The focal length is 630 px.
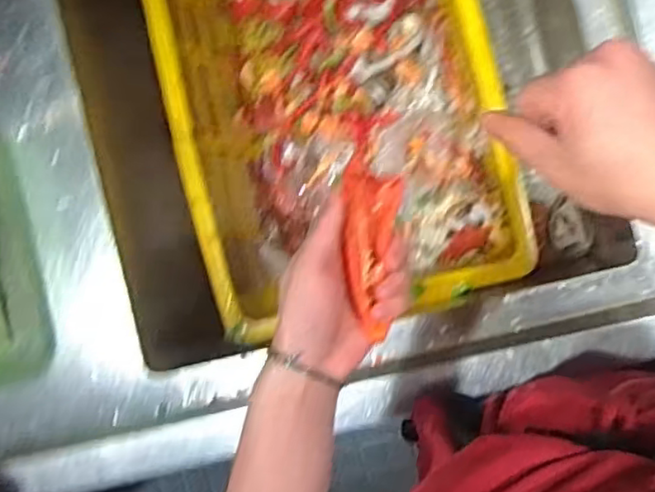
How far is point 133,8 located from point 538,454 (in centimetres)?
67.1

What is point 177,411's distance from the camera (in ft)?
2.172

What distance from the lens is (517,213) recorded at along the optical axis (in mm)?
677

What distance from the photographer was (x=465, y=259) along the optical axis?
768 millimetres

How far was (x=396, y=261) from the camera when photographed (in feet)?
1.386

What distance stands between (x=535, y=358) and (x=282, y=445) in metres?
0.266

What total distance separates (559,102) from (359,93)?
1.734 feet

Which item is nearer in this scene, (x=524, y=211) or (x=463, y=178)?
(x=524, y=211)

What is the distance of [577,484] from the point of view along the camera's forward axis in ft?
1.076

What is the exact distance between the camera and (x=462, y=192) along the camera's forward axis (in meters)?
0.775

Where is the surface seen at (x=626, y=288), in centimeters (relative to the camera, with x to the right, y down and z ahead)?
(27.7, 3.9, 55.2)

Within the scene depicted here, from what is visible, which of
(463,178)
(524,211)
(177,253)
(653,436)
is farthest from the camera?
(177,253)

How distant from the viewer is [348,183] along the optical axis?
42.8 cm

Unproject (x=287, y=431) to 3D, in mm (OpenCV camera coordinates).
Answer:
(-22, 116, 408)

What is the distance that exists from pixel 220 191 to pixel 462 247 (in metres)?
0.335

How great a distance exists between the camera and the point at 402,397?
2.015ft

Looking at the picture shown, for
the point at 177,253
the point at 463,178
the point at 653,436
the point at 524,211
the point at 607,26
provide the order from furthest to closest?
the point at 177,253
the point at 463,178
the point at 524,211
the point at 607,26
the point at 653,436

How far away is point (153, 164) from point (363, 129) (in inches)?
10.26

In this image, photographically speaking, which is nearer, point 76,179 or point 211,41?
point 76,179

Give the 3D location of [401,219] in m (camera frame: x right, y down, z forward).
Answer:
(0.095, -0.033, 0.790)

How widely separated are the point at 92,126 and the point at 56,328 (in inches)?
8.14

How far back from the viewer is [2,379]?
70.9cm

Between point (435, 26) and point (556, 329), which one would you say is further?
point (435, 26)
